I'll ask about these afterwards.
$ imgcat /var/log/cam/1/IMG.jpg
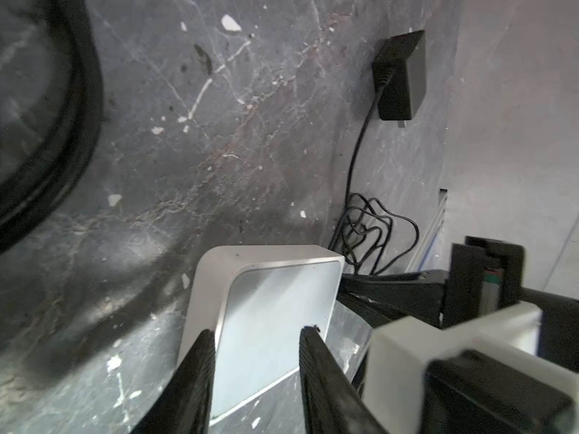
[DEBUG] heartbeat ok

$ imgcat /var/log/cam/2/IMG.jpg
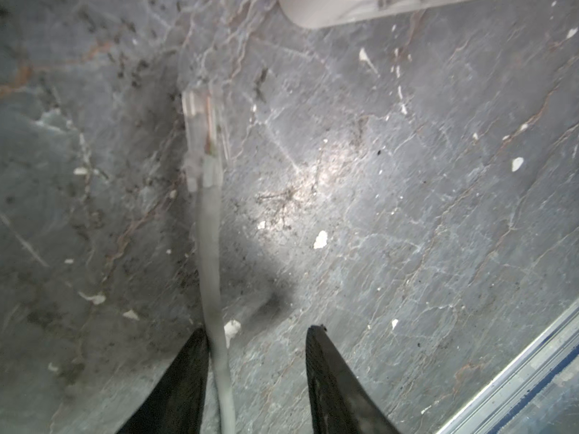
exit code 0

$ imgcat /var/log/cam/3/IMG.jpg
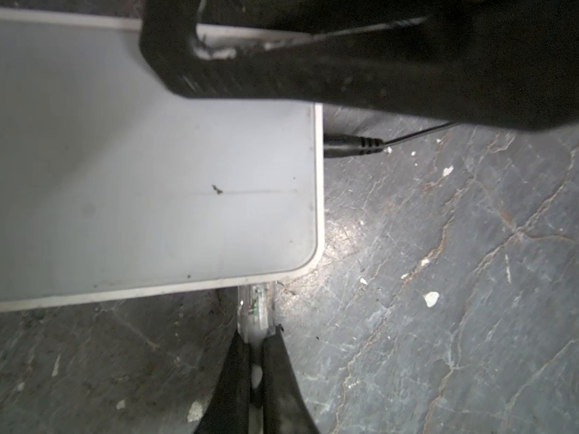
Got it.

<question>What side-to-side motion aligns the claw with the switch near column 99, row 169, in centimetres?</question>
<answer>4.4 to the left</answer>
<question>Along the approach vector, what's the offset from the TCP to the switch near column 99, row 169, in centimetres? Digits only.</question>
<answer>0.5</answer>
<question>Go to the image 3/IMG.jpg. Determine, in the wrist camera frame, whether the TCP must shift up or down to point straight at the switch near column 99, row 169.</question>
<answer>up</answer>
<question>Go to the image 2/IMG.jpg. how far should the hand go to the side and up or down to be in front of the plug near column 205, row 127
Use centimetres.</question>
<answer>1.5 to the left, 7.4 up</answer>
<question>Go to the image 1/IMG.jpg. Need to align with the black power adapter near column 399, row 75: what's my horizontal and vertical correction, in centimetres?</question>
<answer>10.4 to the right, 8.8 up</answer>
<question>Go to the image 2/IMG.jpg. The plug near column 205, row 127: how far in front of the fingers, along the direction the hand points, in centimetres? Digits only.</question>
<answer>1.7</answer>
